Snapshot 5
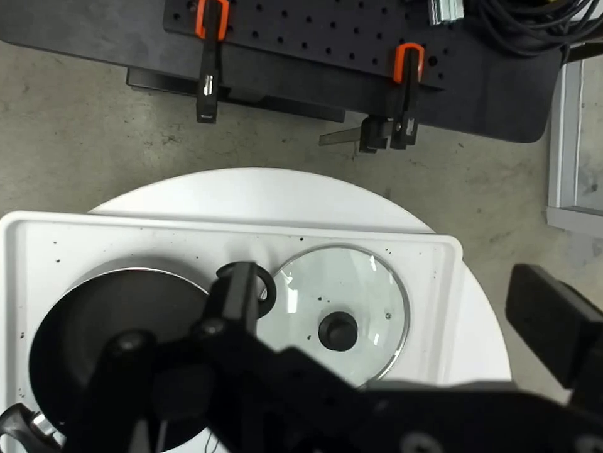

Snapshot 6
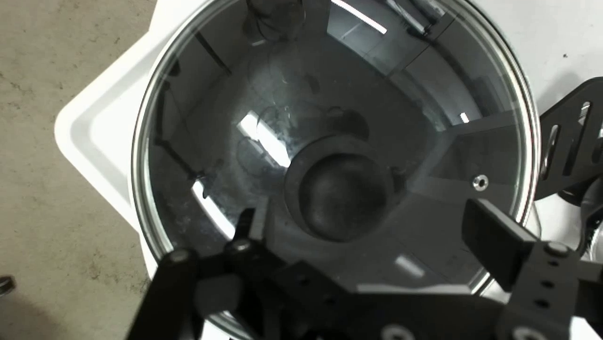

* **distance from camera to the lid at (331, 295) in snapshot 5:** 69.8 centimetres
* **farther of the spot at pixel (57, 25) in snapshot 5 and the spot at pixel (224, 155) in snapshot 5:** the spot at pixel (224, 155) in snapshot 5
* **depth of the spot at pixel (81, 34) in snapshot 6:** 109.8 centimetres
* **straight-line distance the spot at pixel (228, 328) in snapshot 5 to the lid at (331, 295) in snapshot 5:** 59.4 centimetres
